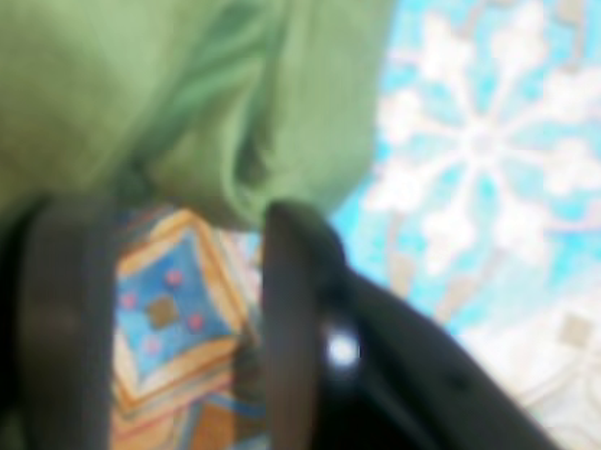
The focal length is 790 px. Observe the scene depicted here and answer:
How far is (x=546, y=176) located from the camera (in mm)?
206

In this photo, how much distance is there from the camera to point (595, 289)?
206 mm

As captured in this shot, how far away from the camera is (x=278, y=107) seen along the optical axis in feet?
0.574

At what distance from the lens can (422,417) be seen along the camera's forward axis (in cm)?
7.8

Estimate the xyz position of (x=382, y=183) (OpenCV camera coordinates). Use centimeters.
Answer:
(1.9, -1.0, 20.5)

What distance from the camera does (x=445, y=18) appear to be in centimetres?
20.3

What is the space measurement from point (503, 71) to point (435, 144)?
0.075ft

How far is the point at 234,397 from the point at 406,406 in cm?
13.3

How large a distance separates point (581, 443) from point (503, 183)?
6.8cm

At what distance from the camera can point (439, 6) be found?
7.97 inches

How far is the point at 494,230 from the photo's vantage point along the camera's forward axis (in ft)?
0.675

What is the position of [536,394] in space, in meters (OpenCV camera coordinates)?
(0.058, 0.043, 0.207)

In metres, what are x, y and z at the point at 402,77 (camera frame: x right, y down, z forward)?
(0.023, -0.035, 0.201)

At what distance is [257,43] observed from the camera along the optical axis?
6.97 inches

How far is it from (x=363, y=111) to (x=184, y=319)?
0.228 ft

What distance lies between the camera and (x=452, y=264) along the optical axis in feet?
0.675

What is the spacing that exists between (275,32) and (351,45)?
1.8 cm
